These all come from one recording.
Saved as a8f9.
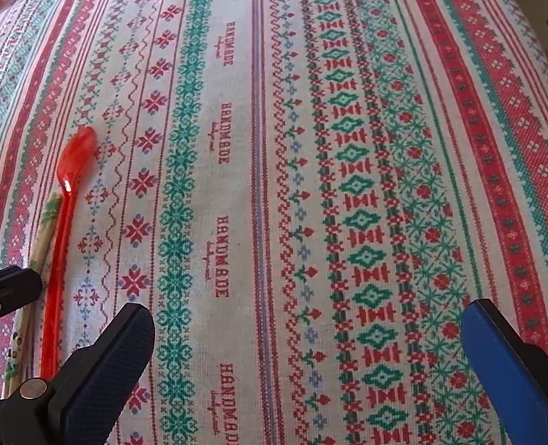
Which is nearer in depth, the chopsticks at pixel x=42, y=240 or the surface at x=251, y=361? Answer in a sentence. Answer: Comparing the chopsticks at pixel x=42, y=240 with the surface at x=251, y=361, the nearer to the camera is the surface at x=251, y=361.
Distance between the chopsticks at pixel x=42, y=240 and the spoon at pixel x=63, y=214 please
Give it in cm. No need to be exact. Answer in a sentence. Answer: The vector from the chopsticks at pixel x=42, y=240 to the spoon at pixel x=63, y=214 has a length of 2 centimeters.
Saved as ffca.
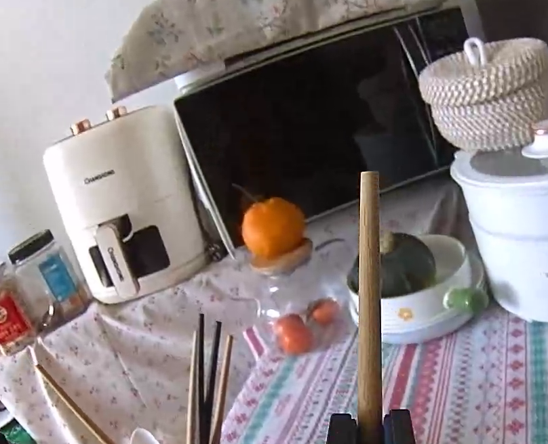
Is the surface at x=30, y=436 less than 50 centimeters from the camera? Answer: Nope.
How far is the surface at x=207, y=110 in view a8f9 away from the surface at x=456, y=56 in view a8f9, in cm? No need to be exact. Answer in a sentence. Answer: A straight line from the surface at x=207, y=110 in view a8f9 to the surface at x=456, y=56 in view a8f9 would be 15 centimeters long.
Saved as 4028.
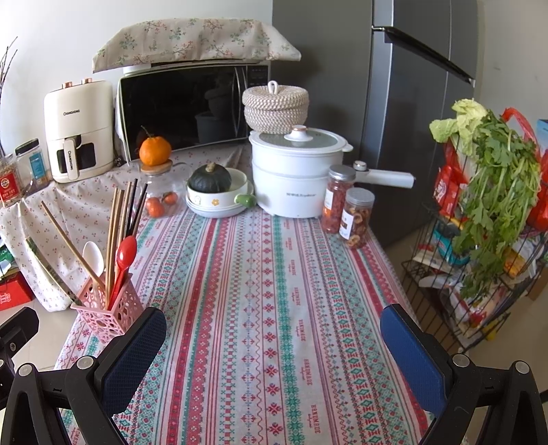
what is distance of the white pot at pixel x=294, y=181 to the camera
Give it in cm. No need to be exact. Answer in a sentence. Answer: In camera coordinates, the white pot at pixel x=294, y=181 has a depth of 54 centimeters.
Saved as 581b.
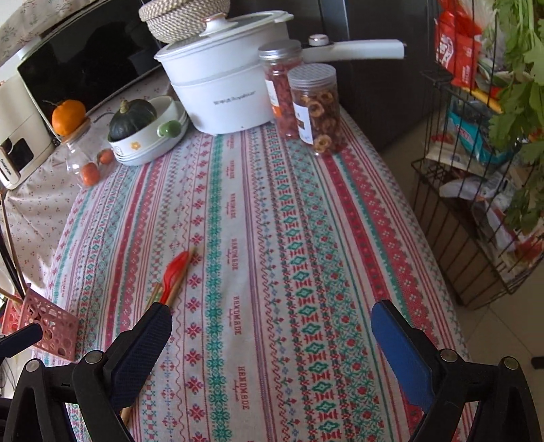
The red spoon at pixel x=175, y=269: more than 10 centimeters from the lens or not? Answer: Yep.
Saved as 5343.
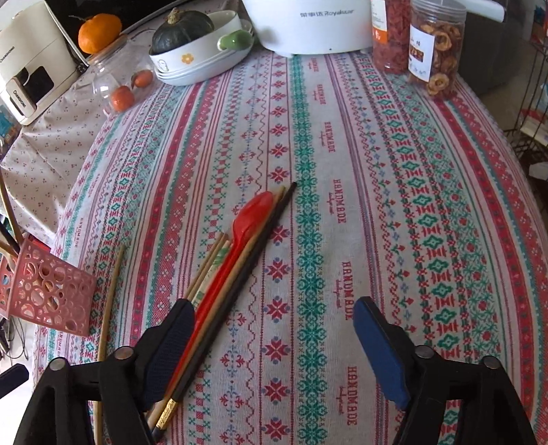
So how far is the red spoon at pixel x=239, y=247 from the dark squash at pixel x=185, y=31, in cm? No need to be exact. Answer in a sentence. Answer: The distance from the red spoon at pixel x=239, y=247 to the dark squash at pixel x=185, y=31 is 33 centimeters.
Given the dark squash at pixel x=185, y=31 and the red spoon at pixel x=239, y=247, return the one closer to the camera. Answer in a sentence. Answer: Between the dark squash at pixel x=185, y=31 and the red spoon at pixel x=239, y=247, the one closer to the camera is the red spoon.
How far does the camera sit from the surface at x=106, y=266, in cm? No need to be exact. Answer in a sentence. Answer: The range from the camera to the surface at x=106, y=266 is 22 centimeters.
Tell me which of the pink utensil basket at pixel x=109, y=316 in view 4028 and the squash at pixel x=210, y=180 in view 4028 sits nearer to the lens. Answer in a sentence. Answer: Between the pink utensil basket at pixel x=109, y=316 in view 4028 and the squash at pixel x=210, y=180 in view 4028, the one more in the foreground is the pink utensil basket.
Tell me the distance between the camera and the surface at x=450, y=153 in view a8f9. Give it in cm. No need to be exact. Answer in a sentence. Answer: Relative to the camera, the surface at x=450, y=153 in view a8f9 sits at a depth of 18 centimeters.
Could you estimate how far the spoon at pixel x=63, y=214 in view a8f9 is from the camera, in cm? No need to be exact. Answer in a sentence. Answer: The depth of the spoon at pixel x=63, y=214 in view a8f9 is 22 centimeters.
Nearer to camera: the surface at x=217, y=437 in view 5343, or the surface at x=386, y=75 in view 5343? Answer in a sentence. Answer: Looking at the surface at x=217, y=437 in view 5343 and the surface at x=386, y=75 in view 5343, the camera sits closer to the surface at x=217, y=437 in view 5343.
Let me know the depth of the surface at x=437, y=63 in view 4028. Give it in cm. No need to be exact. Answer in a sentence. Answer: Seen from the camera, the surface at x=437, y=63 in view 4028 lies at a depth of 64 centimeters.
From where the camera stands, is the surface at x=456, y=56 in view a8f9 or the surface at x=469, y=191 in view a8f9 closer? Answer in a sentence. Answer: Comparing how far the surface at x=456, y=56 in view a8f9 and the surface at x=469, y=191 in view a8f9 are from the camera, the nearer is the surface at x=469, y=191 in view a8f9.
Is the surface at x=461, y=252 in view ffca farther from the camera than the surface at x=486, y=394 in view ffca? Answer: Yep.
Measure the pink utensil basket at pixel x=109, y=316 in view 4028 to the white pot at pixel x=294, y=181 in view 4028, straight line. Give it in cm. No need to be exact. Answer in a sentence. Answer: The Euclidean distance from the pink utensil basket at pixel x=109, y=316 in view 4028 to the white pot at pixel x=294, y=181 in view 4028 measures 44 centimeters.
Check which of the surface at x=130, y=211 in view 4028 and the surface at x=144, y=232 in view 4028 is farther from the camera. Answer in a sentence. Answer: Of the pair the surface at x=130, y=211 in view 4028 and the surface at x=144, y=232 in view 4028, the one farther out is the surface at x=144, y=232 in view 4028.
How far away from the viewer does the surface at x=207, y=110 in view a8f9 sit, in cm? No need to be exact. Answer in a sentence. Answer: The range from the camera to the surface at x=207, y=110 in view a8f9 is 22 centimeters.
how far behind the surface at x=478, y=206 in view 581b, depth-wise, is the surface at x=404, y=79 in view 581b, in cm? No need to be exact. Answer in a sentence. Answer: The depth gap between the surface at x=478, y=206 in view 581b and the farther surface at x=404, y=79 in view 581b is 29 centimeters.
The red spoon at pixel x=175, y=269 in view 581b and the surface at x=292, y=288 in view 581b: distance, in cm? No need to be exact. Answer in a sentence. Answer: The surface at x=292, y=288 in view 581b lies at a distance from the red spoon at pixel x=175, y=269 in view 581b of about 14 centimeters.
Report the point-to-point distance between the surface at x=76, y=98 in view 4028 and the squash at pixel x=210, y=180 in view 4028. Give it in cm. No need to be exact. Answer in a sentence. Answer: Measured in 3D, the distance from the surface at x=76, y=98 in view 4028 to the squash at pixel x=210, y=180 in view 4028 is 49 centimeters.
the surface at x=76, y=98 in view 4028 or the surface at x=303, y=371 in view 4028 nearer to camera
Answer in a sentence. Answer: Of the surface at x=76, y=98 in view 4028 and the surface at x=303, y=371 in view 4028, nearest the camera position is the surface at x=303, y=371 in view 4028.
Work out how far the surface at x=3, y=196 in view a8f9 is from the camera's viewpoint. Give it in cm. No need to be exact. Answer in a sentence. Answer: Along the camera's viewing axis, the surface at x=3, y=196 in view a8f9 is 24 centimeters out.
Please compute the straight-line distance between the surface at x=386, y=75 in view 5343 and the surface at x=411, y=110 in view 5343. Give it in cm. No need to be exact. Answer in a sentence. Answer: Between the surface at x=386, y=75 in view 5343 and the surface at x=411, y=110 in view 5343, the distance is 7 centimeters.
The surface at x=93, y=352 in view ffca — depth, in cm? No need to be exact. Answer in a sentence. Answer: Measured from the camera, the surface at x=93, y=352 in view ffca is 82 centimeters away.
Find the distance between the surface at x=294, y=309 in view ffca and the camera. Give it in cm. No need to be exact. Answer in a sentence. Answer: From the lens, the surface at x=294, y=309 in view ffca is about 67 centimeters away.
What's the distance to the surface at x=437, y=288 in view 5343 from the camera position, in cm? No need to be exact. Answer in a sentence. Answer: The distance between the lens and the surface at x=437, y=288 in view 5343 is 15 centimeters.
